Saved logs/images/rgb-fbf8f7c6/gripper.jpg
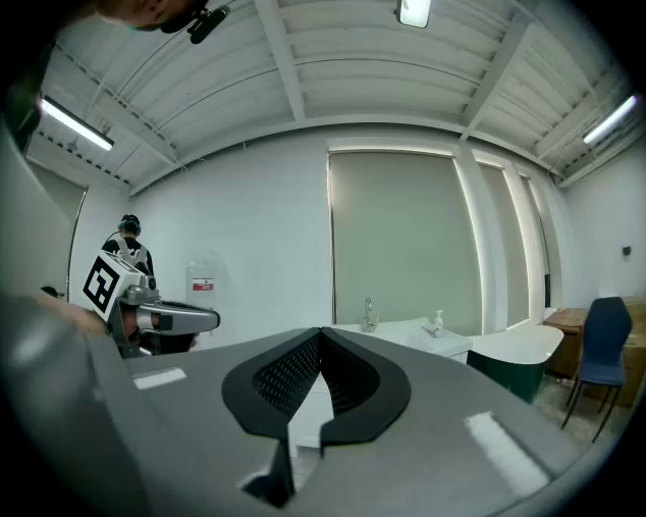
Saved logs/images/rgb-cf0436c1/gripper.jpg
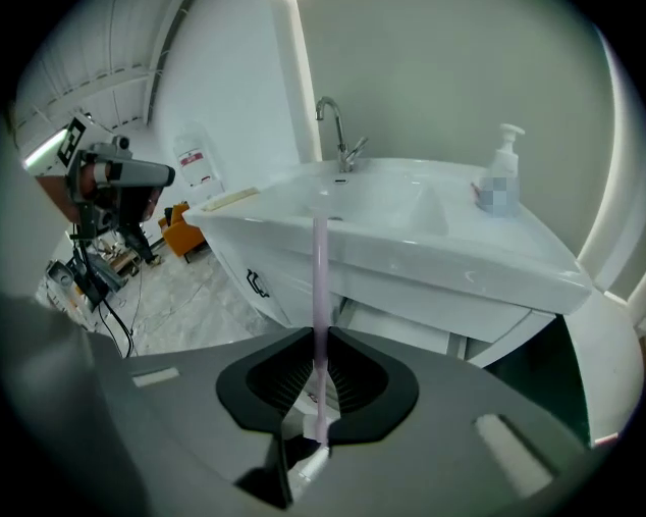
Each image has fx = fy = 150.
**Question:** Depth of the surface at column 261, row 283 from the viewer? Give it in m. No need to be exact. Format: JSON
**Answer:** {"estimate_m": 0.5}

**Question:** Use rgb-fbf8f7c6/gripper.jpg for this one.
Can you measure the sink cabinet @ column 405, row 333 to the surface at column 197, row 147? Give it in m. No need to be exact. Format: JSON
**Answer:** {"estimate_m": 3.0}

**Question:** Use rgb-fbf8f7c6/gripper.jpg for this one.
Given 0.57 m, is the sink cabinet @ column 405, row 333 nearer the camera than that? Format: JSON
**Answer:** {"estimate": false}

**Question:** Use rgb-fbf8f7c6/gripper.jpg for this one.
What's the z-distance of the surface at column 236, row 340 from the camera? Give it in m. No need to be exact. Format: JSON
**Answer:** {"estimate_m": 1.2}

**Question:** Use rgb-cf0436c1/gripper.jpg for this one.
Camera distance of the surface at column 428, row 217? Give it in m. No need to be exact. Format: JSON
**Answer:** {"estimate_m": 0.3}

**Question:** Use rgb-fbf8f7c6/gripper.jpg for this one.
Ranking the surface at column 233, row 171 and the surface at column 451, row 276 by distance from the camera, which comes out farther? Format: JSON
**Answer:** {"estimate": "surface at column 233, row 171"}

